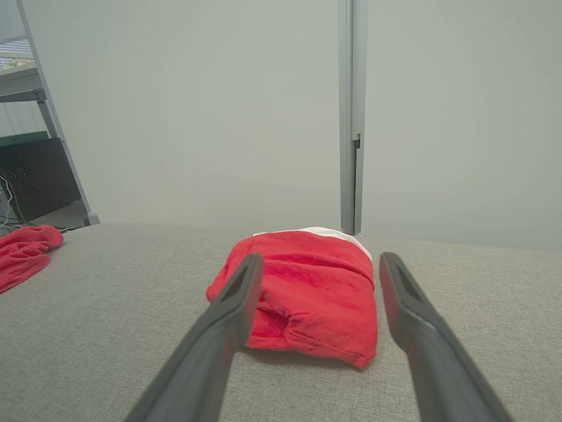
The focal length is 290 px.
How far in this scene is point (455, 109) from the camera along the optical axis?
0.60 meters

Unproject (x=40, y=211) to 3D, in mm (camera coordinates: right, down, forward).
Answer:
(-1460, 10, 1915)

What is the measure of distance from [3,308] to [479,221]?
2.811 feet

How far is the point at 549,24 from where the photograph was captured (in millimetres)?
488

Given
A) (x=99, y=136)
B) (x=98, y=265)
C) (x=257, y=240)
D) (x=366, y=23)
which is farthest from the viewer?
(x=99, y=136)

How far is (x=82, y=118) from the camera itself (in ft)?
3.33

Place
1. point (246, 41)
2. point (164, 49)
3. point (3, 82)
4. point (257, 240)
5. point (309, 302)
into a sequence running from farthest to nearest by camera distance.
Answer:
point (3, 82)
point (164, 49)
point (246, 41)
point (257, 240)
point (309, 302)

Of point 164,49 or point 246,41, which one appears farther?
point 164,49

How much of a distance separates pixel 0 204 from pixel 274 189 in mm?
1792

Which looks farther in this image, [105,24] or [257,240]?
[105,24]

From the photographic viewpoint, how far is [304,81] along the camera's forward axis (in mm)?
721

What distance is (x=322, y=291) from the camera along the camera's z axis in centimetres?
25.8

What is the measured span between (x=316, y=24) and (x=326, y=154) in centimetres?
28.7

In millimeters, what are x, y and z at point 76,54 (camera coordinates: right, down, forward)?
(-597, -456, 939)

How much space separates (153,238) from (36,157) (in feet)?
6.15

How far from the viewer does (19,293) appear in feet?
1.31

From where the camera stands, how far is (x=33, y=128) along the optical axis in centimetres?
245.2

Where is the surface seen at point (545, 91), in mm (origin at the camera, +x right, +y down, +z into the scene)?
(518, -239, 518)

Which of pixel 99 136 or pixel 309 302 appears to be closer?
pixel 309 302

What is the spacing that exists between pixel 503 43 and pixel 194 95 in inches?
28.79

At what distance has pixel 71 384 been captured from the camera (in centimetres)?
25.0

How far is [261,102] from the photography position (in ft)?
2.55

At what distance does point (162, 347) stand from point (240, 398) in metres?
0.10
